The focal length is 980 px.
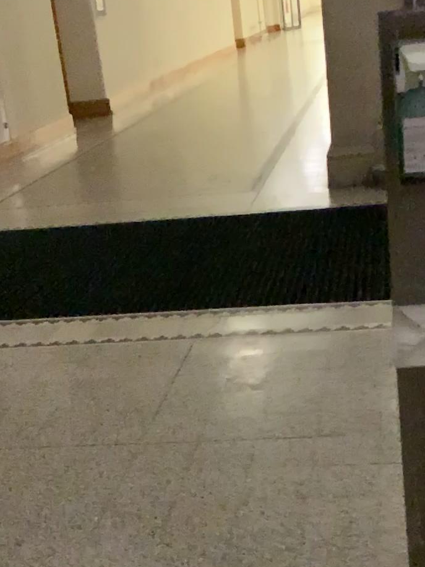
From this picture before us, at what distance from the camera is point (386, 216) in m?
1.74

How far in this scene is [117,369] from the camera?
398cm

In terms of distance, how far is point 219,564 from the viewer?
253 cm

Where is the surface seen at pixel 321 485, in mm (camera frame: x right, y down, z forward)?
(322, 595, 2862)

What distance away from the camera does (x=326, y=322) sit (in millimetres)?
4217

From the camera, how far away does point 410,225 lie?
1.74 m

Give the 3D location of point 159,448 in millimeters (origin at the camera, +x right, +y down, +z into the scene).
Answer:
(-174, 545, 3237)

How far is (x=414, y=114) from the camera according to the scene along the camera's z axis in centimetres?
159

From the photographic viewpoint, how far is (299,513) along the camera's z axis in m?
2.73

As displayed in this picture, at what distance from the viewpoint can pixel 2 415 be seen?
364cm

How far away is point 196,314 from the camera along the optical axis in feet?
15.0
